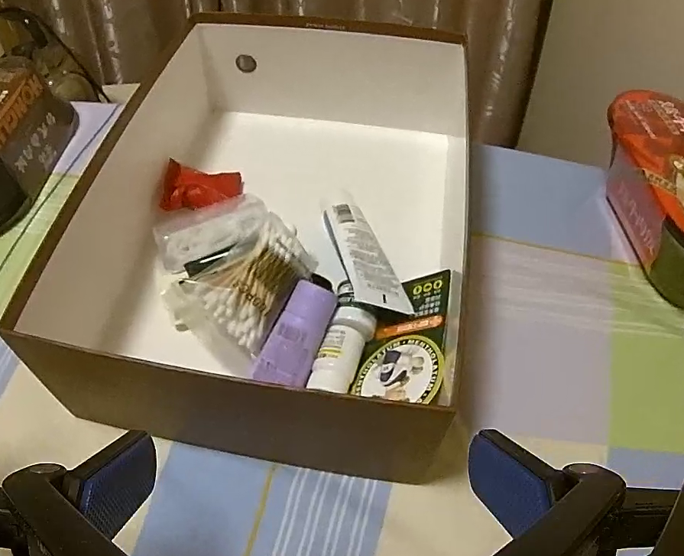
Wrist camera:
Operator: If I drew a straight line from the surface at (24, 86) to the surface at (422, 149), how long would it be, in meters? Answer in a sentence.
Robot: The 3D distance between the surface at (24, 86) and the surface at (422, 149) comes to 0.376 metres.
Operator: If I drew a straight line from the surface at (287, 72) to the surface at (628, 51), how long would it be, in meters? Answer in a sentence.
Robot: The 3D distance between the surface at (287, 72) and the surface at (628, 51) comes to 0.498 metres.
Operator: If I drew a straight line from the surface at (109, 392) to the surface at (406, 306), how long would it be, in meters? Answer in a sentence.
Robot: The 3D distance between the surface at (109, 392) and the surface at (406, 306) comes to 0.188 metres.
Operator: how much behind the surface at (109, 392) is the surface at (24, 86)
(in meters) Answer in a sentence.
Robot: The surface at (24, 86) is farther from the camera than the surface at (109, 392) by 0.159 metres.
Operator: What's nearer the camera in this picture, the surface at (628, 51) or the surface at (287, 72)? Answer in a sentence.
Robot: Between the surface at (628, 51) and the surface at (287, 72), the one that comes first in depth is the surface at (287, 72).
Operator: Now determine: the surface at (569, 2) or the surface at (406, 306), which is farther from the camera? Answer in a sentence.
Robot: Of the surface at (569, 2) and the surface at (406, 306), the more distant from the viewpoint is the surface at (569, 2).
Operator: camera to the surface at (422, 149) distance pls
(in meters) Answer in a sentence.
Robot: Measured from the camera, the surface at (422, 149) is 0.512 metres away.
